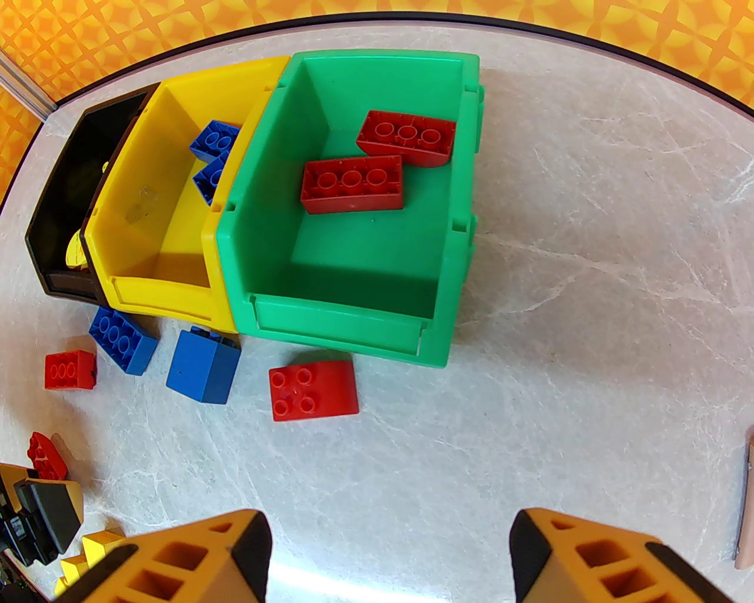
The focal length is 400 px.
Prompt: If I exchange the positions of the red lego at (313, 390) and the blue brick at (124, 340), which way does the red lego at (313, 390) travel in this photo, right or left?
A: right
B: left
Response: B

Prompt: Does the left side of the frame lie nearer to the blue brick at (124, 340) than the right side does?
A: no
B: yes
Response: B

